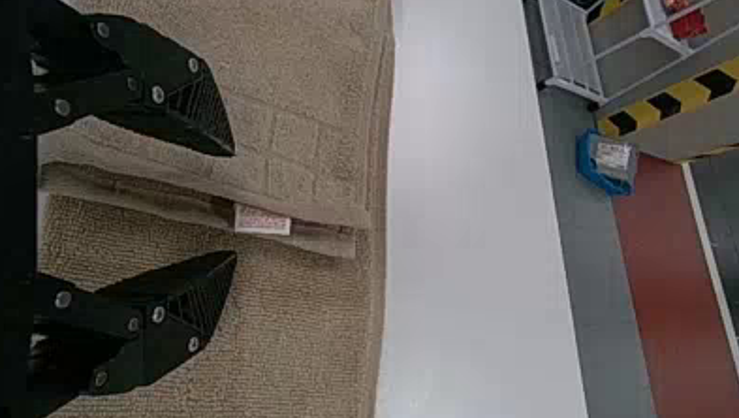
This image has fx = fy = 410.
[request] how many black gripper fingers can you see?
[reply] there are two black gripper fingers.
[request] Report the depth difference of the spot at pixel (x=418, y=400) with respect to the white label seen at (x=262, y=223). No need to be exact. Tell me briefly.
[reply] 46 millimetres behind.
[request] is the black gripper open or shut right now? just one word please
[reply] open
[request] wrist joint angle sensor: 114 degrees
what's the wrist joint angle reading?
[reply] the wrist joint angle reads 114 degrees.
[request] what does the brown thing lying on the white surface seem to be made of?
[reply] it looks like it's made of soft terry cloth fabric.
